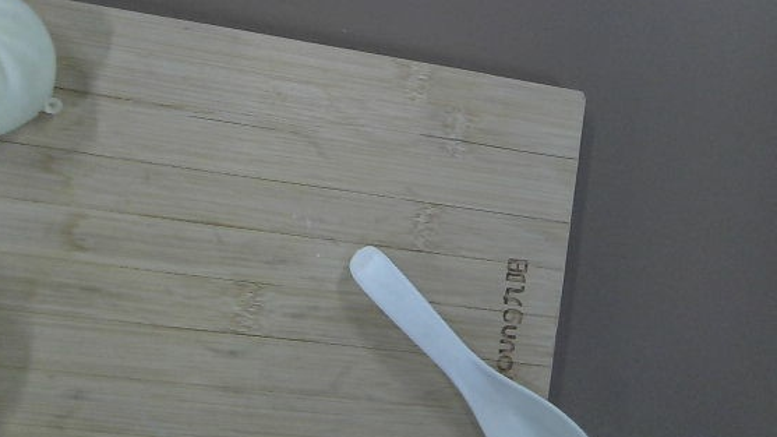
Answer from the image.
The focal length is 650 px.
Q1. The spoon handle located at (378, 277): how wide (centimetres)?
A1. 1.6 centimetres.

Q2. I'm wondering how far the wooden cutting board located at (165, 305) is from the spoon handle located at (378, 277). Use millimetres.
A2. 92 millimetres.

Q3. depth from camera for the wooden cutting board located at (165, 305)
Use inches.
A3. 11.0 inches.

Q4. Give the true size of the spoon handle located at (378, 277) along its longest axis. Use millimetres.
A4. 71 millimetres.

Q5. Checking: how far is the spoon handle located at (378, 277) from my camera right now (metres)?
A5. 0.284 metres.

